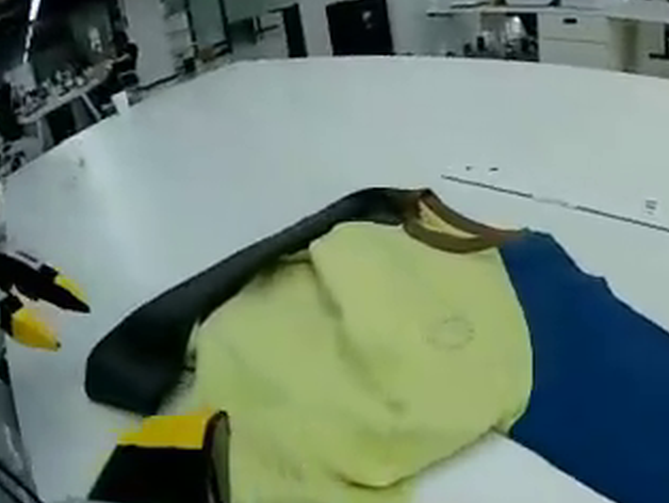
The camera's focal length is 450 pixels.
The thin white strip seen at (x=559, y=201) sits 43.8 centimeters from the camera.
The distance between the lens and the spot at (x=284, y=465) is 21.9 centimeters.
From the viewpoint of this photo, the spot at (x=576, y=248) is 37.0 centimeters away.
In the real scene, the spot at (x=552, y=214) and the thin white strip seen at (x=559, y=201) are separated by 2.5 centimeters, point to point.
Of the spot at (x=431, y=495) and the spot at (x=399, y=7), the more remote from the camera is the spot at (x=399, y=7).
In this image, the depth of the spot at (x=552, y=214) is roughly 42.5 centimeters.
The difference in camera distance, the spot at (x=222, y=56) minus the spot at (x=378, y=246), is 535.4 centimeters.
